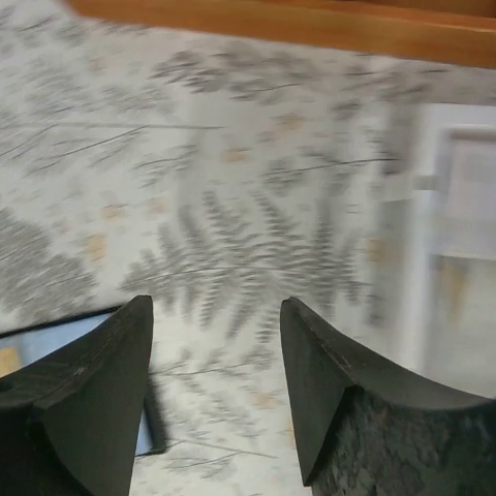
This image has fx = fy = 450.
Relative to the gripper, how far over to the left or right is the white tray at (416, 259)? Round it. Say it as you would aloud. Nine centimetres to the right
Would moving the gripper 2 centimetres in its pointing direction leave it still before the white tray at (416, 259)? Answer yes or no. Yes
